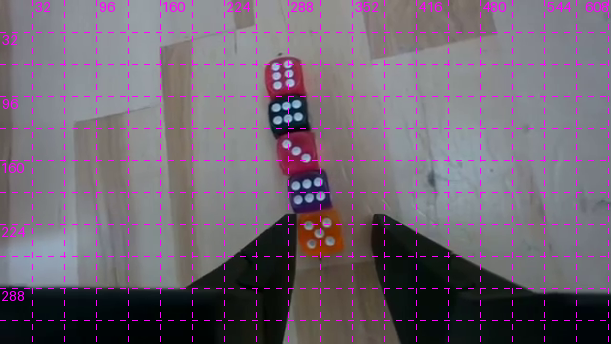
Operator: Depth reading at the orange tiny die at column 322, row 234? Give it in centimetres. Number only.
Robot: 10.3
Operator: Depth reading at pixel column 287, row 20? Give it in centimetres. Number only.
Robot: 12.7
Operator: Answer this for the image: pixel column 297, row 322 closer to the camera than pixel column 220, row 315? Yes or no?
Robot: no
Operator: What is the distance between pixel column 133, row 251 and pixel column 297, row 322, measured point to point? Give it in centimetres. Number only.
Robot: 7.1
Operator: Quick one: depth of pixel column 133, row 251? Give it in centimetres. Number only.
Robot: 12.5
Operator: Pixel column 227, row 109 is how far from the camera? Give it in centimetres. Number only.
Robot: 12.6
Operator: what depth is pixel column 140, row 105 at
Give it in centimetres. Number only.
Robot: 13.3
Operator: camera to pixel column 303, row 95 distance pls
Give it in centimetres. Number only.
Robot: 11.3
